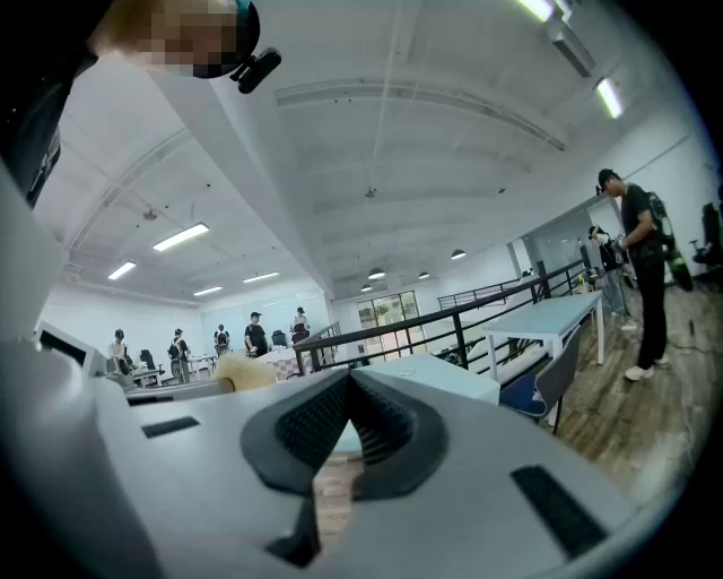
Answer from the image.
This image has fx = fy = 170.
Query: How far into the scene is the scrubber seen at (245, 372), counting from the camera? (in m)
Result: 0.143
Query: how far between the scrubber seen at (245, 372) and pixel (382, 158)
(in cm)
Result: 338.6
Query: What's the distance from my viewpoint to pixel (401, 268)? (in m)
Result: 6.241
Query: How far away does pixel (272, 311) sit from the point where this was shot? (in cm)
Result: 528.4
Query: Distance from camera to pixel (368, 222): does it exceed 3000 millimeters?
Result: yes
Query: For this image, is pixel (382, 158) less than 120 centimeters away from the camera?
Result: no
